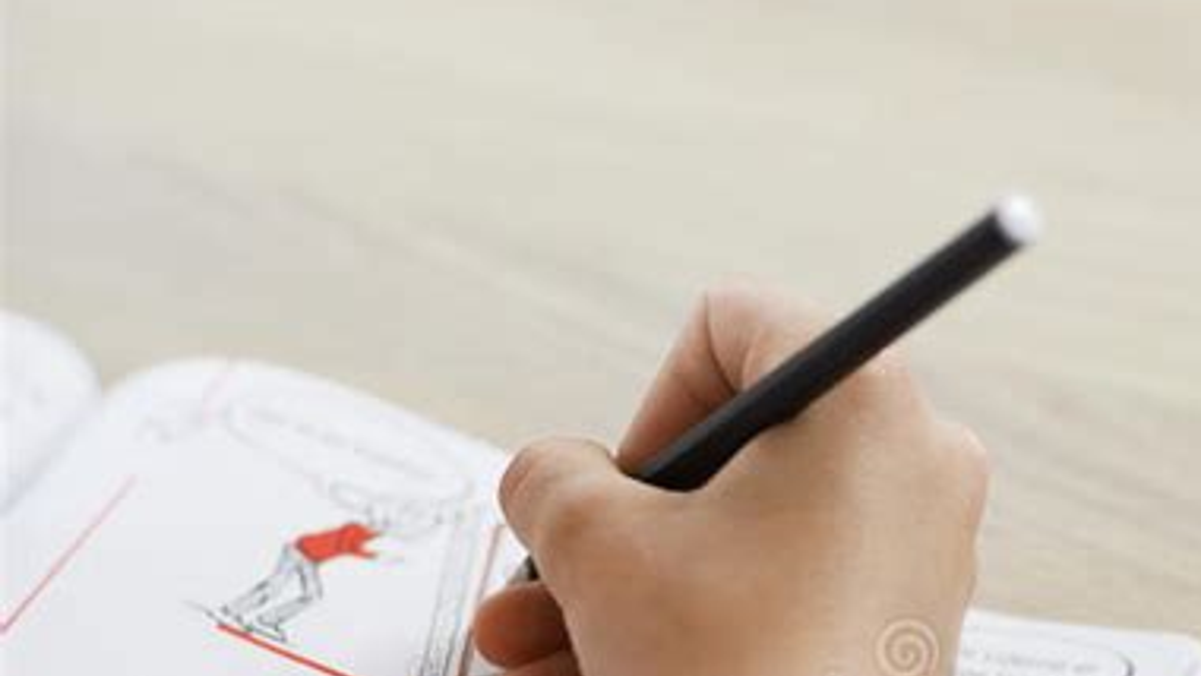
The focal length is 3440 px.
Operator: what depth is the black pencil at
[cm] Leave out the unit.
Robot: 56.4
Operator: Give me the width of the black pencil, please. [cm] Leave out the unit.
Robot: 0.8
